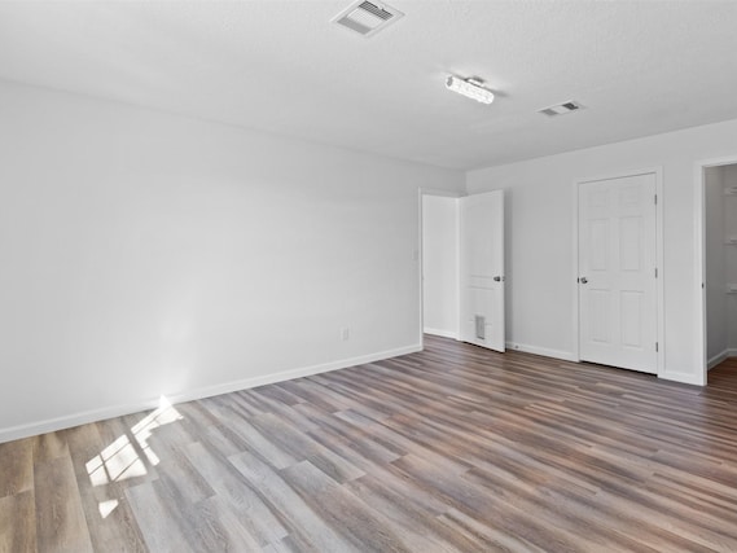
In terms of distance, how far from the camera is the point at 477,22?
225cm

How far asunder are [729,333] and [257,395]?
19.2 ft

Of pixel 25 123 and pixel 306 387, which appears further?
pixel 306 387

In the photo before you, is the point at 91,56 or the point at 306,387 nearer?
the point at 91,56

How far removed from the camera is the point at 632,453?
2.69 metres

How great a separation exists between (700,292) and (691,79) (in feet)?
7.05

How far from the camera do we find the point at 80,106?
126 inches

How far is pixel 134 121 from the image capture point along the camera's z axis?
3.44 m

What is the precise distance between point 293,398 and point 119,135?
262cm

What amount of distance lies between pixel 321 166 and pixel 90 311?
8.55ft

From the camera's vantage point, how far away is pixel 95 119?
3.27 meters

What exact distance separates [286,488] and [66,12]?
2763 mm

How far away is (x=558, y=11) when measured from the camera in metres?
2.14

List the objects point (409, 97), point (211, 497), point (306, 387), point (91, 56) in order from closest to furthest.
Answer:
point (211, 497) < point (91, 56) < point (409, 97) < point (306, 387)

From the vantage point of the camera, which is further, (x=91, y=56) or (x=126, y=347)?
(x=126, y=347)

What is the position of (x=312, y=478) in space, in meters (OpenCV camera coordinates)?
(-0.32, 1.16, 2.42)

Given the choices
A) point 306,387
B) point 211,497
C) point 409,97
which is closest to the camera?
point 211,497

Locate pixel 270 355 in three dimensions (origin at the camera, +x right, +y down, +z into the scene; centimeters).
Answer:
(-100, 80, 426)

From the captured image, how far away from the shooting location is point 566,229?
5.15m

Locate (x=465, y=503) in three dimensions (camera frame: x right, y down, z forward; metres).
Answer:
(0.50, 1.16, 2.17)

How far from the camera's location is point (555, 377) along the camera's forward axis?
4402mm

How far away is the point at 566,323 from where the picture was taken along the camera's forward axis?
517cm

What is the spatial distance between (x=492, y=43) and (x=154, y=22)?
1.88m
